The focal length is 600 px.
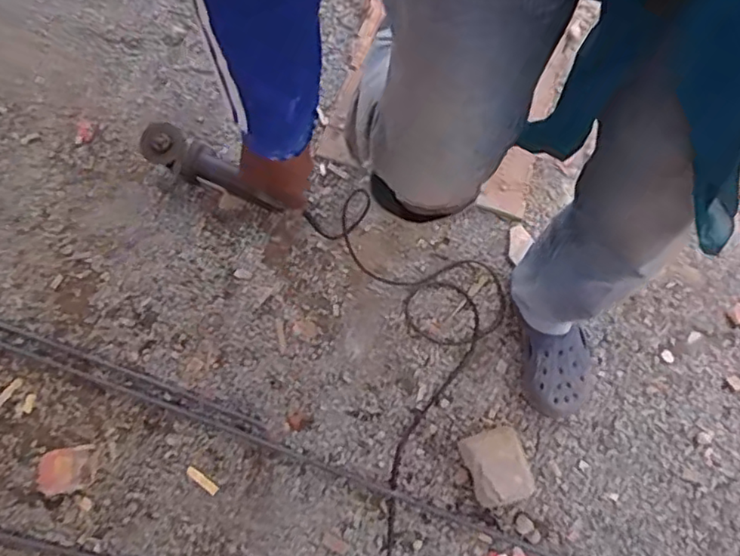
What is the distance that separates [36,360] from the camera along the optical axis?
100.3cm

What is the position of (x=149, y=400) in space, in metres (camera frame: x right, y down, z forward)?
(-0.366, 0.202, 0.994)

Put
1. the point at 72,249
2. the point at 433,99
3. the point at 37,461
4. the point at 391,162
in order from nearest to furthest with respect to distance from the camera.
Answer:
the point at 433,99
the point at 391,162
the point at 37,461
the point at 72,249

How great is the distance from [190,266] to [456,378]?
50.8cm

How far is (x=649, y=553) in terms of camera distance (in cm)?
94.2

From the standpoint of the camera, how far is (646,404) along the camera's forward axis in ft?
3.316

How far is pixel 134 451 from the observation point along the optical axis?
3.177 ft

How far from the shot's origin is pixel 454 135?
563 mm

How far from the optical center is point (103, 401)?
990 millimetres

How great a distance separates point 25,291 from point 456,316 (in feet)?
2.459

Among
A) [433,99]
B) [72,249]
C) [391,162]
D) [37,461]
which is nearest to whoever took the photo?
[433,99]

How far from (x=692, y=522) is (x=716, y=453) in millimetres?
118

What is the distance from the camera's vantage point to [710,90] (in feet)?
1.491

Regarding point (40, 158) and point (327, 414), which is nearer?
point (327, 414)

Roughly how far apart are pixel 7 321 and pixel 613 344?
104.2 cm

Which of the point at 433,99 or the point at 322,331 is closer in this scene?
the point at 433,99

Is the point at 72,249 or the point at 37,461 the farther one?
the point at 72,249

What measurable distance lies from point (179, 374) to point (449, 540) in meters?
0.516

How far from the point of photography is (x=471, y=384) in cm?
101.8

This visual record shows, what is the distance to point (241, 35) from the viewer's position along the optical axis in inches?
15.84

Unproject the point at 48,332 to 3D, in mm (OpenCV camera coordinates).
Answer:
(-547, 92, 1019)

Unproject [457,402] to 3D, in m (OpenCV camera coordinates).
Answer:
(0.147, 0.209, 1.007)

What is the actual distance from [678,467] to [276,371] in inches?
26.69
